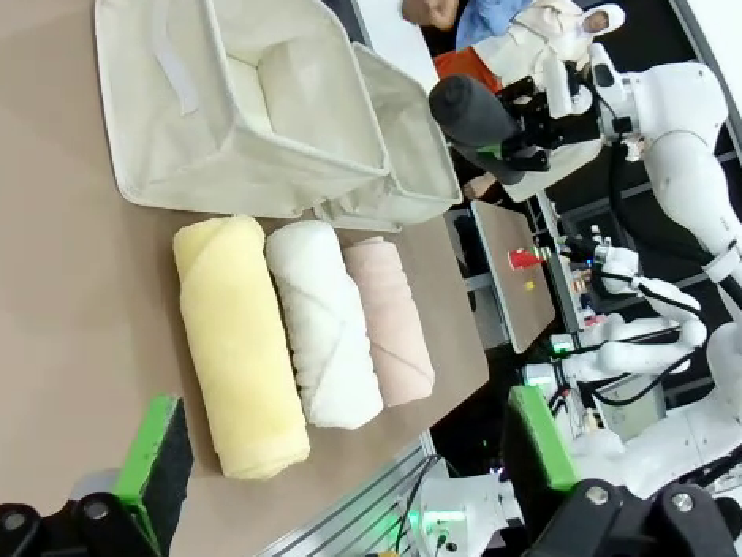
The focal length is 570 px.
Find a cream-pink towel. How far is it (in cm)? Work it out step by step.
Location: (401, 359)
Edges: (368, 239), (412, 400)
Span in the image = sqrt((412 - 368)^2 + (400 - 239)^2) = 167 px
Actual span ≈ 20.8 cm
Distance from the camera = focal length * actual span / span in the image = 570 * 20.8 / 167 = 71.0 cm
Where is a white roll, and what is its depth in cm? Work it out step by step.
Location: (328, 336)
Edges: (299, 222), (350, 427)
Span in the image = sqrt((350 - 299)^2 + (427 - 222)^2) = 211 px
Actual span ≈ 21.0 cm
Distance from the camera = focal length * actual span / span in the image = 570 * 21.0 / 211 = 56.7 cm
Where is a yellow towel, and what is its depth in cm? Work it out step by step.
Location: (230, 301)
Edges: (211, 221), (267, 477)
Span in the image = sqrt((267 - 211)^2 + (477 - 221)^2) = 262 px
Actual span ≈ 21.0 cm
Distance from the camera = focal length * actual span / span in the image = 570 * 21.0 / 262 = 45.7 cm
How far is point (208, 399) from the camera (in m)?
0.435
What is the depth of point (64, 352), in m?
0.356
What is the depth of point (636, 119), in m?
0.660
